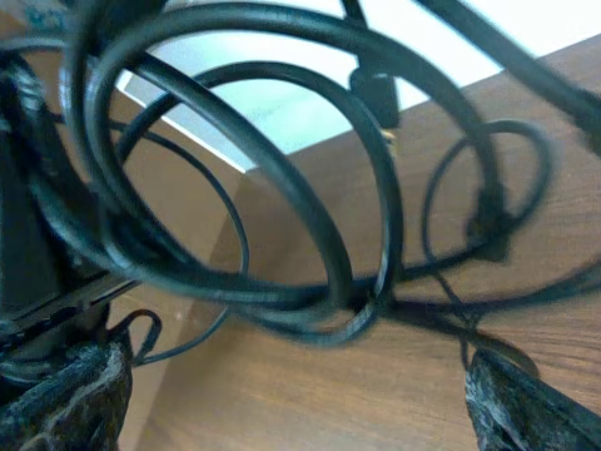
Prompt: How far is the surface at (1, 388) from where the picture was taken in millimeters?
Response: 188 mm

Prompt: How far is the surface at (446, 158) from where the picture was taken in millimeters?
Response: 596 mm

Prompt: How far is the surface at (9, 122) from where the picture was taken in millimeters?
Response: 123 mm

Prompt: How far is the surface at (426, 424) from where the picture was taken in millimeters?
Response: 436 mm

